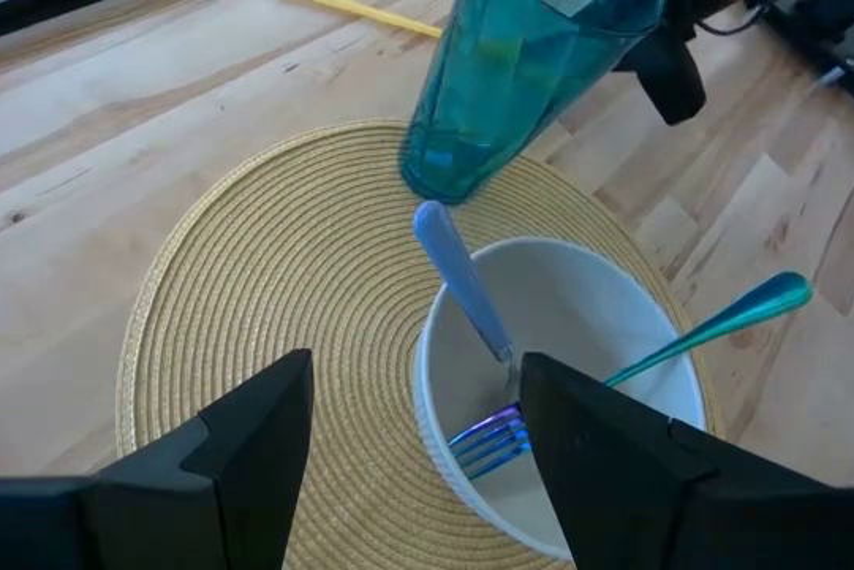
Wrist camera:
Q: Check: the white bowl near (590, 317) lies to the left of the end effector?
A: No
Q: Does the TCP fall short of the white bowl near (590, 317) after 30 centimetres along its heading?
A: No
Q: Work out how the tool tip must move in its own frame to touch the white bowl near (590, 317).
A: Right: 12.2 centimetres, down: 7.1 centimetres, forward: 20.2 centimetres
